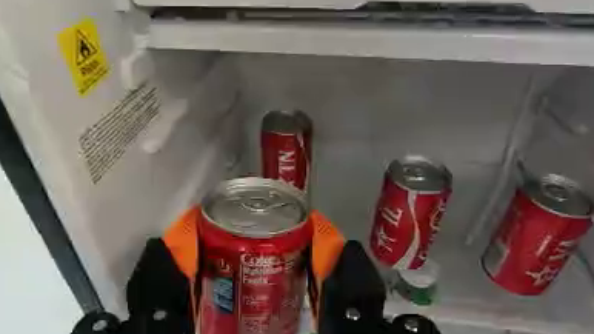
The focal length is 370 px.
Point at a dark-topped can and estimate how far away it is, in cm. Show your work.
Pixel: (417, 185)
Endpoints: (390, 267), (426, 158)
Span in the image = √((426 - 390)² + (267 - 158)²) = 115 px
Physical span ≈ 11.1 cm
Distance from the camera = focal length · physical span / span in the image = 370 · 11.1 / 115 = 35.7 cm
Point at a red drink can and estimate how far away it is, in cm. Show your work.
Pixel: (543, 225)
Endpoints: (501, 285), (572, 182)
Span in the image = √((572 - 501)² + (285 - 182)²) = 125 px
Physical span ≈ 10.7 cm
Distance from the camera = focal length · physical span / span in the image = 370 · 10.7 / 125 = 31.7 cm
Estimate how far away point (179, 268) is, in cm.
14.9
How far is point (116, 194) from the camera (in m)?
0.232
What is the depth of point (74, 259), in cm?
22.2
